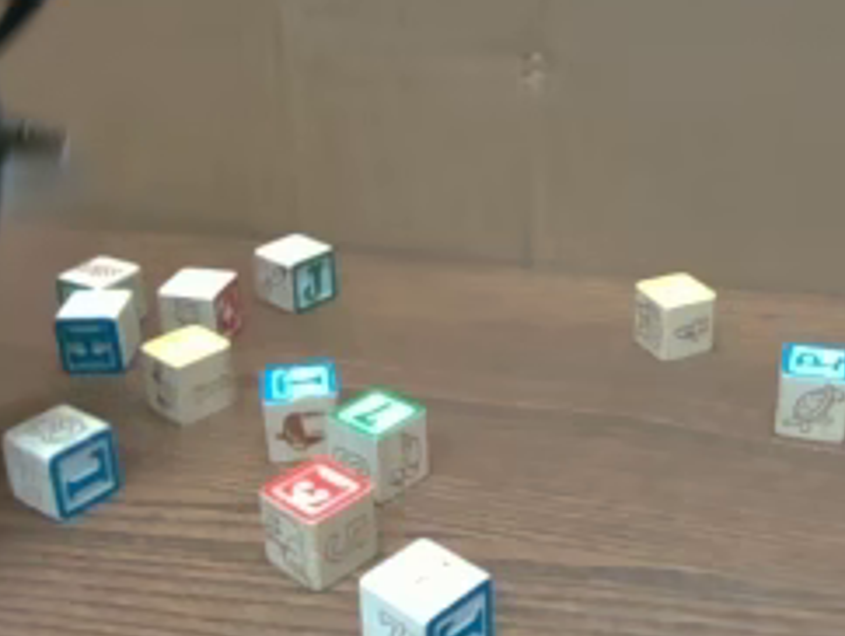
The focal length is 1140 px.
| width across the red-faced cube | 4 cm |
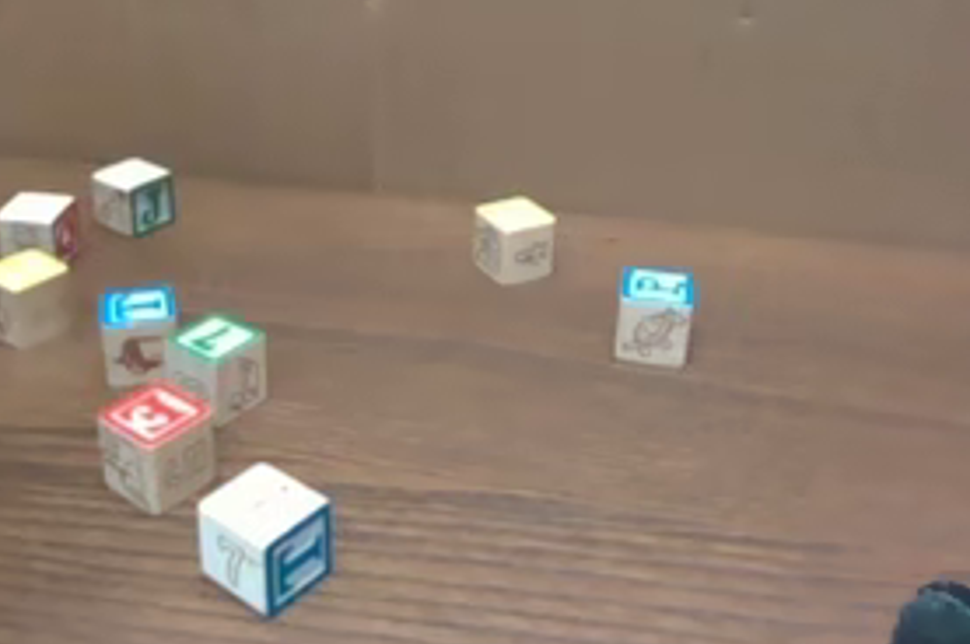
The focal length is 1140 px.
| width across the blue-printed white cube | 4 cm |
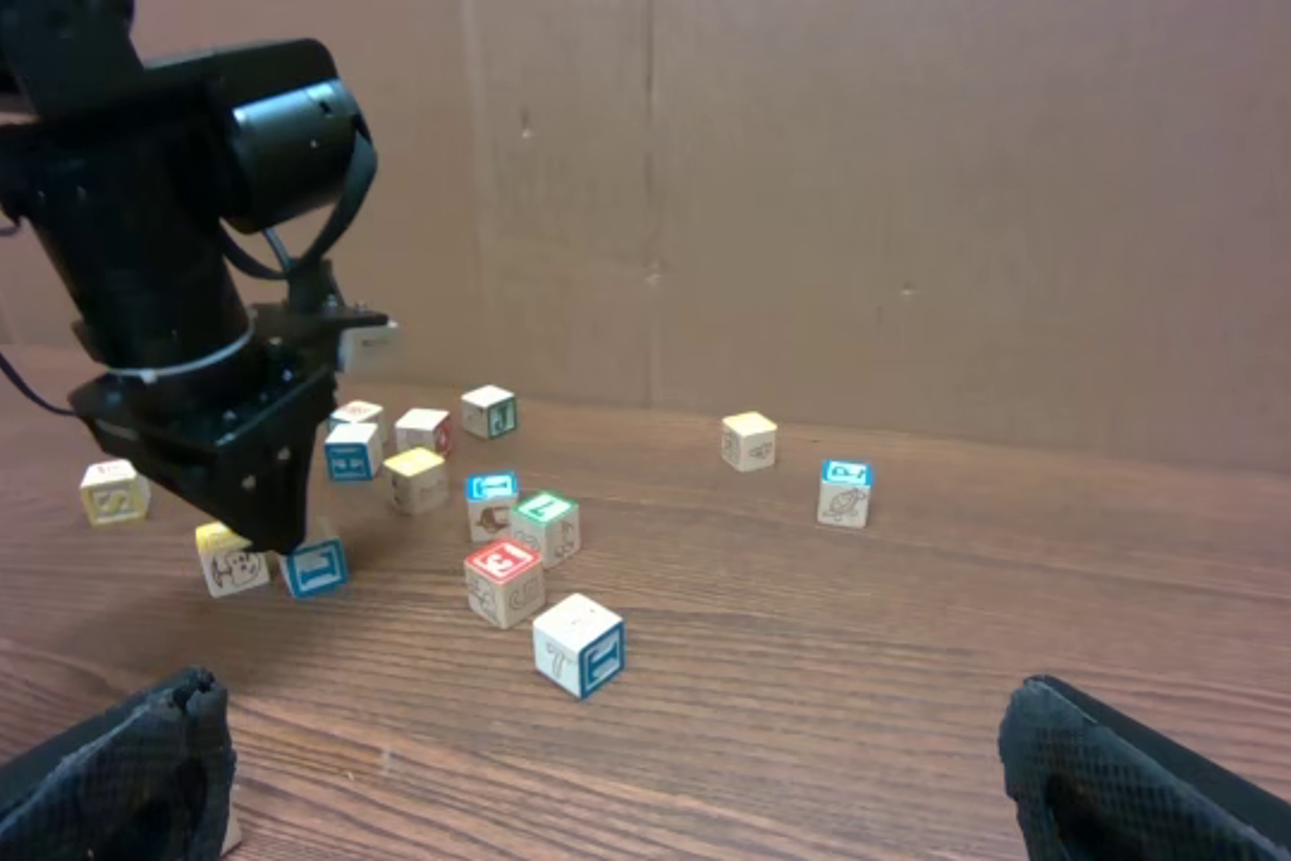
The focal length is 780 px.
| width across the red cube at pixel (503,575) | 4 cm |
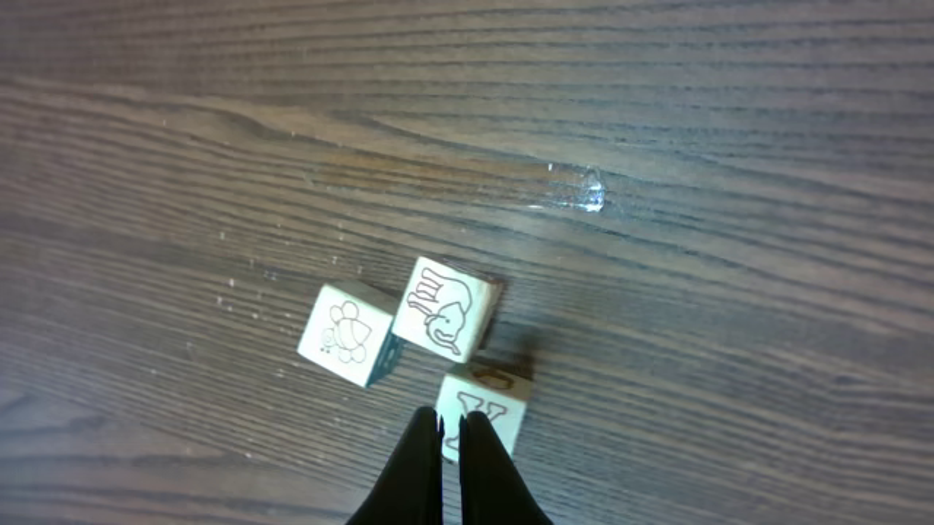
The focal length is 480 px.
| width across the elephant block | 3 cm |
